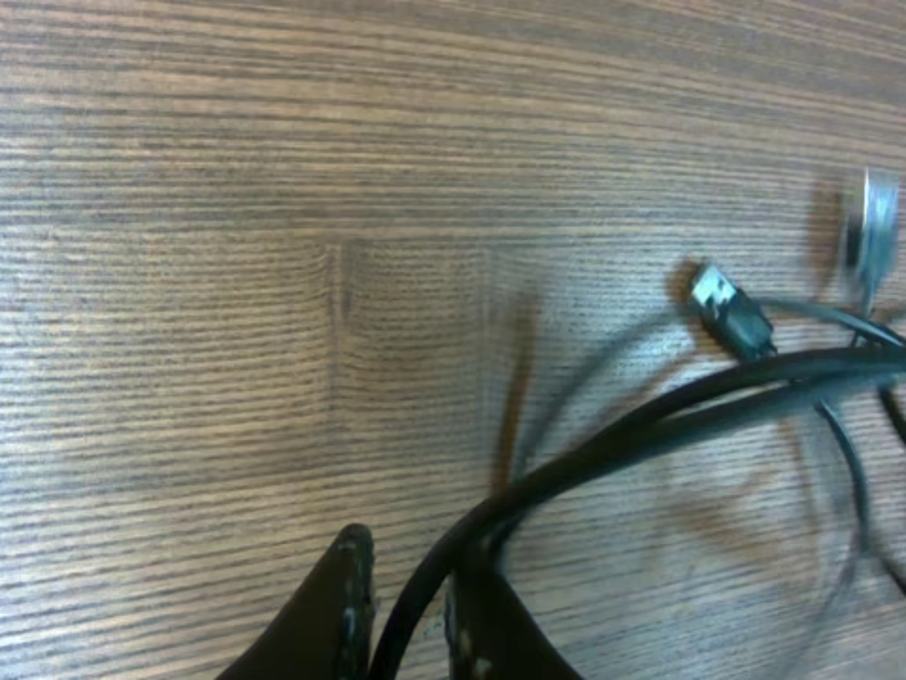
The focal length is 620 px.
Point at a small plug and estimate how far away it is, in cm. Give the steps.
Position in the image: (737, 322)
Edge pixels: (713, 338), (750, 297)
Apparent size = √((750 − 713)² + (338 − 297)²) = 55 px
Actual size ≈ 1.5 cm
Distance from the camera = focal length × actual size ÷ apparent size = 620 × 1.5 ÷ 55 = 16.9 cm
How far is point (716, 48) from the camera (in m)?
0.169
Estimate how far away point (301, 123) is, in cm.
12.9
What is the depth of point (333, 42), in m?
0.131
